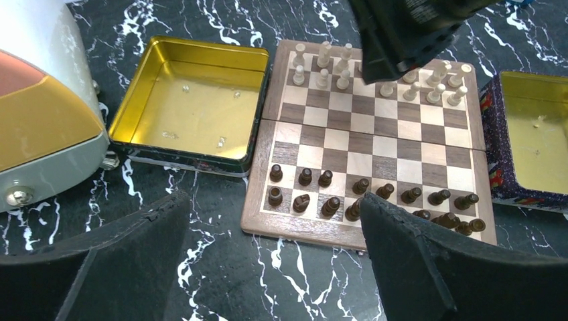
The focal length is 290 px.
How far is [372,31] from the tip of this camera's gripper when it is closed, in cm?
20.6

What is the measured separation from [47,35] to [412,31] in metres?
0.320

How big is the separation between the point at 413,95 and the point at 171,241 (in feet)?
1.218

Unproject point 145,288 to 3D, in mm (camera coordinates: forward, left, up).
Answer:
(99, 46, -43)

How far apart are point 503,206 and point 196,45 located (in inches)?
18.12

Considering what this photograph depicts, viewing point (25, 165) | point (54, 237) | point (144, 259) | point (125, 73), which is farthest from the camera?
point (125, 73)

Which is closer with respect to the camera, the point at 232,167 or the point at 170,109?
the point at 232,167

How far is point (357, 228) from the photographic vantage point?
0.326 metres

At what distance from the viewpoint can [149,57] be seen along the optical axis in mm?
400

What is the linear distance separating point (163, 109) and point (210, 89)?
0.238 ft

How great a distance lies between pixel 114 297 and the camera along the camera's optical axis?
0.081 metres

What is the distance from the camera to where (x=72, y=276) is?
0.064 metres

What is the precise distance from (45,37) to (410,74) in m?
0.416

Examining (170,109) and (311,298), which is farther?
(170,109)

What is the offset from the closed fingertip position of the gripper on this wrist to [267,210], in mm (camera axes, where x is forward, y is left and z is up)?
(184, 10, -37)

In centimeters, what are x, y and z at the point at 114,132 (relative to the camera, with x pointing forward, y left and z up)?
(35.1, 20.1, 3.7)

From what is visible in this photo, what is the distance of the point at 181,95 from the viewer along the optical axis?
0.419m

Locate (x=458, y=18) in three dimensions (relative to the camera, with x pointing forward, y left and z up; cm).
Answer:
(21.9, -13.8, 11.1)

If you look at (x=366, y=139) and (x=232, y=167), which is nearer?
(x=232, y=167)

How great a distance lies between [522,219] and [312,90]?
310 mm

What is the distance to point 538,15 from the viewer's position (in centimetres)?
49.2

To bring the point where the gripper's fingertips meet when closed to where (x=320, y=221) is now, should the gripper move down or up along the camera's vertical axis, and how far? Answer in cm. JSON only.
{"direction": "down", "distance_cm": 4.9}

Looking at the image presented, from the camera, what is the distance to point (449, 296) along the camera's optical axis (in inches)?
2.89

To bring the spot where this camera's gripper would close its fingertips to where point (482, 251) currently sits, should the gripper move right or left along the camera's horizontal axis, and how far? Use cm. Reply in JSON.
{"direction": "right", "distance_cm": 5.5}

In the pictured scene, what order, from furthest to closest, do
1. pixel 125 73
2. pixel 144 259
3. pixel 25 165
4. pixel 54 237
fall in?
1. pixel 125 73
2. pixel 54 237
3. pixel 25 165
4. pixel 144 259

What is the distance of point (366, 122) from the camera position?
378 mm

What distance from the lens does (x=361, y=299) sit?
320 millimetres
